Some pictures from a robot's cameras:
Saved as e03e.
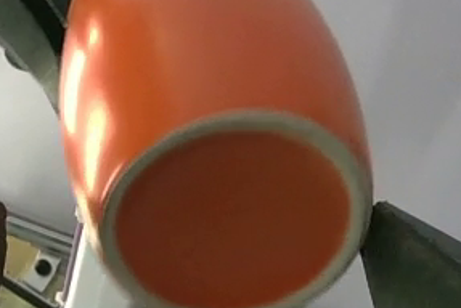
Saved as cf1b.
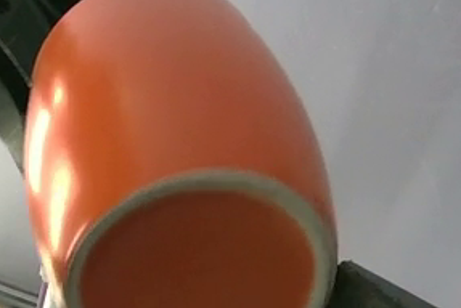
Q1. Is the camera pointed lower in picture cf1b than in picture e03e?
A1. No

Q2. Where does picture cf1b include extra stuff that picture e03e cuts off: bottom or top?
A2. Top

